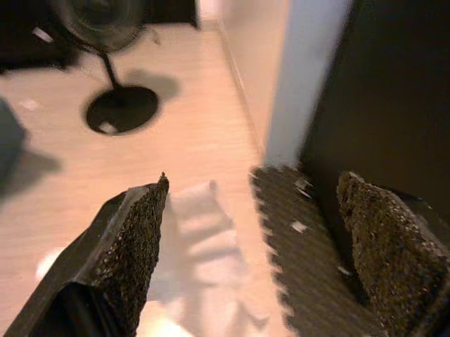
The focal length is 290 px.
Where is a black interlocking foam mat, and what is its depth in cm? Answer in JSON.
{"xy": [298, 259], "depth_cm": 81.1}
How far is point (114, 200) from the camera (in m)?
0.08
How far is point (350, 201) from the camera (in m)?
0.10
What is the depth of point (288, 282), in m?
0.78
